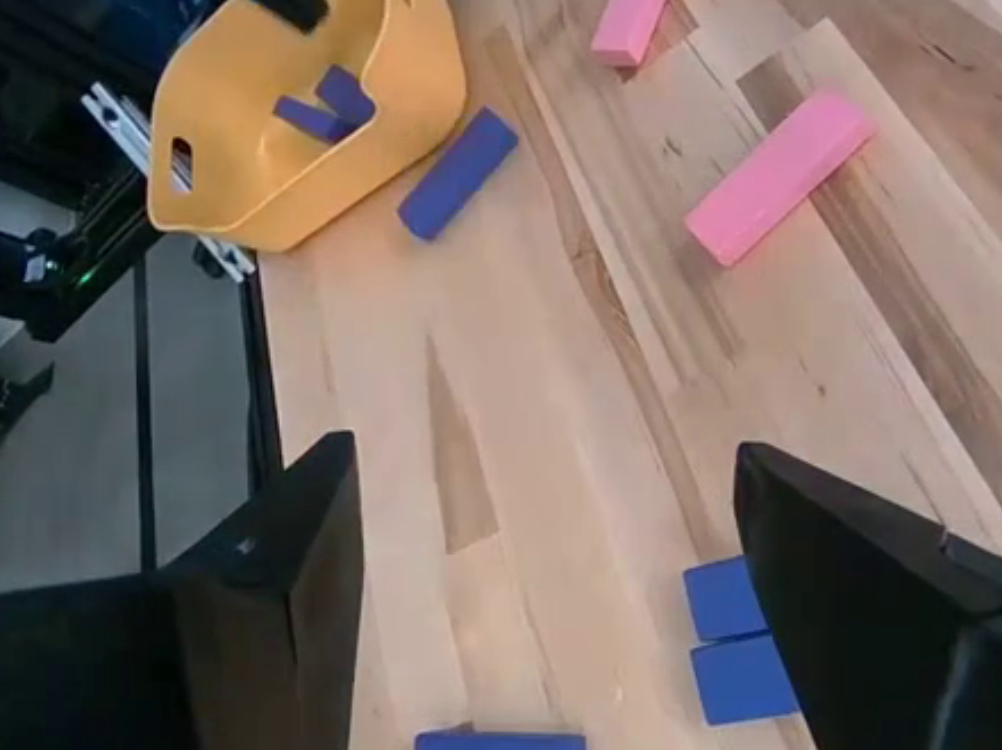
Check whether the width of the pink block at pixel 823,130 is under 10 mm. Yes or no?
=> No.
How far apart are the yellow plastic bin at pixel 228,76 and the blue rectangular block at pixel 728,617 in real space, point to point? Tell me briefly.
=> ~455 mm
How long is the pink block at pixel 823,130 please? Answer in a sentence.
=> It comes to about 74 mm.
